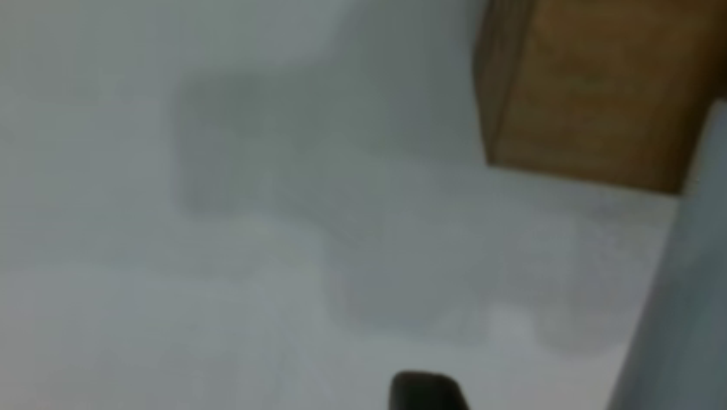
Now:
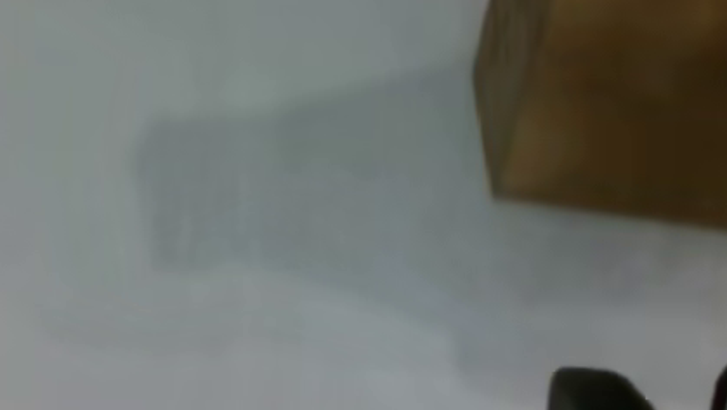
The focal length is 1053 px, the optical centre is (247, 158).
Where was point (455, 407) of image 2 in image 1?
hidden
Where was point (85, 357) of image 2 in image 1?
[106, 332]
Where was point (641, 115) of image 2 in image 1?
[615, 103]
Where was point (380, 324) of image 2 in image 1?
[380, 304]
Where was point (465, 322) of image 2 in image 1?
[459, 303]
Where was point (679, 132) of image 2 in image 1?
[648, 119]
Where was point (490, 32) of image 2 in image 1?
[484, 34]
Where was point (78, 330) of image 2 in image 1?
[101, 307]
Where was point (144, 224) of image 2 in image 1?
[166, 208]
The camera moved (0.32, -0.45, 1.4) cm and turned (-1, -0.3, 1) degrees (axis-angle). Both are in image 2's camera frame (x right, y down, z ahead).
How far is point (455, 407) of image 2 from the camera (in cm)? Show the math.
In image 1: hidden, so can't triangulate
Depth by eye ≈ 16.5 cm
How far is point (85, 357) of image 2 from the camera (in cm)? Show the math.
In image 1: (106, 332)
Lens distortion: small
With the camera's turn undone = (106, 332) rotated by (1, 0.3, -1) degrees = (115, 315)
Parallax in y = 315 − 357 = -42 px
Pixels from centre = 315 − 158 = 157 px
Depth = (focal length × move down − pixels from centre × move ahead) ÷ parallax = (1053 × (-0.45) − 157 × 1.4) ÷ (-42) = (-473.85 − 219.8) ÷ (-42) = -693.65 ÷ (-42) = 16.5 cm
